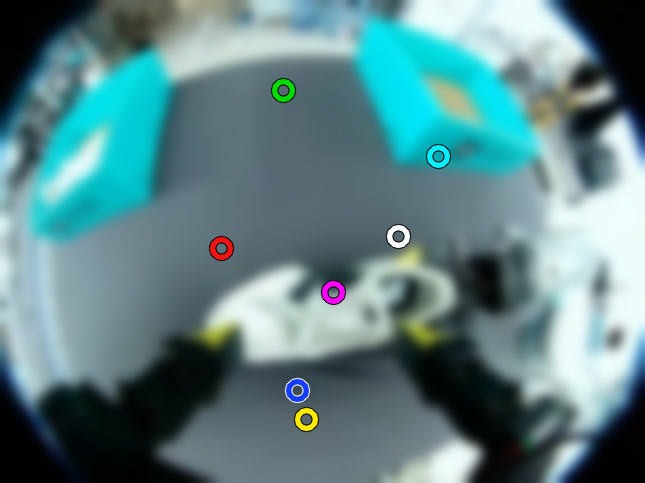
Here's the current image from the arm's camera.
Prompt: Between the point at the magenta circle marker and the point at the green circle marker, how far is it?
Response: 37.0 cm

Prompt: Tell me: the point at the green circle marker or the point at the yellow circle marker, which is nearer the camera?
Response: The point at the yellow circle marker

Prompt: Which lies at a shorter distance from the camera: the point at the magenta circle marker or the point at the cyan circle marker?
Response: The point at the magenta circle marker

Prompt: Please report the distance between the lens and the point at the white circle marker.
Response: 30.9 cm

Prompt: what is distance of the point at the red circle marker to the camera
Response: 27.6 cm

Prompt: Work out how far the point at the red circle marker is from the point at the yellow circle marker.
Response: 29.8 cm

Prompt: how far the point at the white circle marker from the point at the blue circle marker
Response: 27.7 cm

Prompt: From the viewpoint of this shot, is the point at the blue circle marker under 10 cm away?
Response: No

